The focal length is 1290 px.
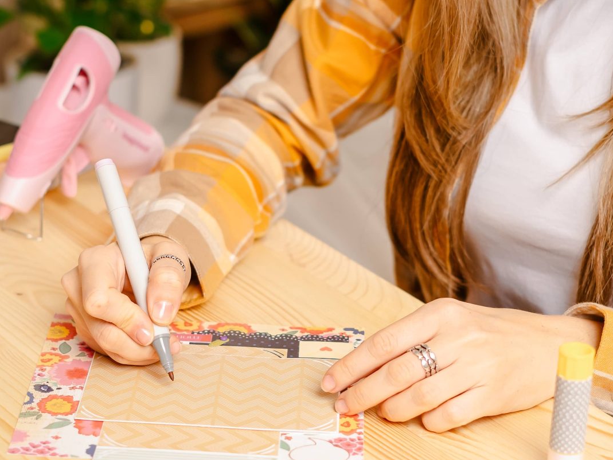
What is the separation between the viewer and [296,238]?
120 centimetres

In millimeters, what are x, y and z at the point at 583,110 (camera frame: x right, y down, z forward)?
(244, -105, 1145)

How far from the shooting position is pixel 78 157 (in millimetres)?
1226

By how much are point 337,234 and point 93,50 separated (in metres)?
0.63

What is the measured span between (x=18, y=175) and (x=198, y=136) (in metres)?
0.18

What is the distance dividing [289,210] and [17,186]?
2.33 feet

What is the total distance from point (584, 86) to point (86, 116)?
0.45 m

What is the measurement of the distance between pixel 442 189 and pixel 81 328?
407 mm

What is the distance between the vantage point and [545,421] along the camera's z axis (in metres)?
0.89

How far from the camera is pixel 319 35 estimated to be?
4.27 feet

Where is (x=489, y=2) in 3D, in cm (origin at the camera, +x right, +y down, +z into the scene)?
(17, -20, 117)

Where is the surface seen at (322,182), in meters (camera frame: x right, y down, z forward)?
(0.02, -0.05, 1.33)

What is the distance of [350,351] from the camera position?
0.97 m

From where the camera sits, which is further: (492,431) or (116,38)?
(116,38)

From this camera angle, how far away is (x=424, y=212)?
4.06ft

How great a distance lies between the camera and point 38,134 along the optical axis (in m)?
1.15

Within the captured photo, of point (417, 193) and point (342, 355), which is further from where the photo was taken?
point (417, 193)

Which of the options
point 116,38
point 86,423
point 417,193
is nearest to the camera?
point 86,423

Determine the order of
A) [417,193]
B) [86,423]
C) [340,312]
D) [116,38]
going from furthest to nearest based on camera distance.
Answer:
[116,38], [417,193], [340,312], [86,423]

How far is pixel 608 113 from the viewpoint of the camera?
3.68ft

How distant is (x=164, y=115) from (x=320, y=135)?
4.33 feet

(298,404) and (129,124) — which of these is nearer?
(298,404)

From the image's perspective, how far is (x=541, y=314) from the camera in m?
1.13
